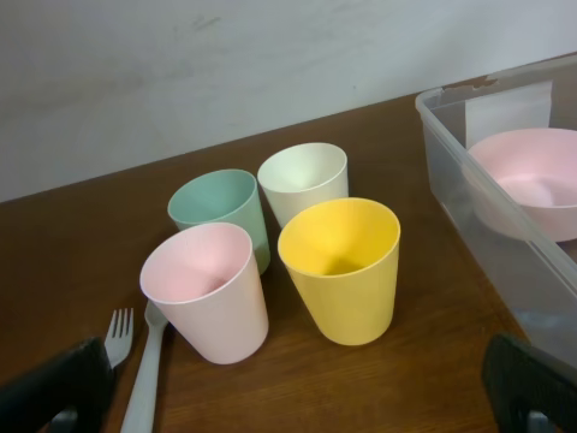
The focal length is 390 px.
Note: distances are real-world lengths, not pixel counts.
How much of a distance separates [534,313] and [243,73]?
0.485 meters

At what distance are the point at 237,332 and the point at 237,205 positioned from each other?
5.30 inches

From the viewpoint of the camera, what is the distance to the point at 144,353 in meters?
0.313

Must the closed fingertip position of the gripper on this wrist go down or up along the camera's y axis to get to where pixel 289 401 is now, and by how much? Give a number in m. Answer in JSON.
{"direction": "down", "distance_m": 0.088}

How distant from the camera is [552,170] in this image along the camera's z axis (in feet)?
1.147

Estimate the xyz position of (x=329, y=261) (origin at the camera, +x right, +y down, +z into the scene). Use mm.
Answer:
(32, 35, 300)

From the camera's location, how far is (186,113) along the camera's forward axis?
0.602m

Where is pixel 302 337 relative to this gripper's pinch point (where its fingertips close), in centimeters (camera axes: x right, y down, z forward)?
(0.8, 5.8, 20.0)

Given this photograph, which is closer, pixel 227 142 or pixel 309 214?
pixel 309 214

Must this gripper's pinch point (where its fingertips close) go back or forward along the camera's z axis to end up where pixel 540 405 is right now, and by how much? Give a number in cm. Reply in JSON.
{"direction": "back", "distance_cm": 2.2}

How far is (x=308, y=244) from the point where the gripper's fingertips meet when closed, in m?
0.189

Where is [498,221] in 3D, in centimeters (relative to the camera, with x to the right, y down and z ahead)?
(13.8, 0.4, 25.1)

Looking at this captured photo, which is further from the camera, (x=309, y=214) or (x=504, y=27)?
(x=504, y=27)

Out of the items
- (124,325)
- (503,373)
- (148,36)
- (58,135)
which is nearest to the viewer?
(503,373)

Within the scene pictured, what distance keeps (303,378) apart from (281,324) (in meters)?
0.052

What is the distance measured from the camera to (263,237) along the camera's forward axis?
36.2 cm

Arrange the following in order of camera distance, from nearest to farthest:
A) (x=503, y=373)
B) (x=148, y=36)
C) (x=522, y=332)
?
1. (x=503, y=373)
2. (x=522, y=332)
3. (x=148, y=36)

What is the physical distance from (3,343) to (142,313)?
14.1cm

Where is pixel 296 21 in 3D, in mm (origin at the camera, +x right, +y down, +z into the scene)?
(11, -272, 542)

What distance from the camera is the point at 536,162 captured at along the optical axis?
0.354 meters

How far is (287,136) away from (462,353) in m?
0.415

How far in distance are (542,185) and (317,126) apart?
321mm

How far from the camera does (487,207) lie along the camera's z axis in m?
0.259

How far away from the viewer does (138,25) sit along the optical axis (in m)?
0.536

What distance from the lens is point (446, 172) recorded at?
13.25 inches

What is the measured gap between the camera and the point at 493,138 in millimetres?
369

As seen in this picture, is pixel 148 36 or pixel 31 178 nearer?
pixel 148 36
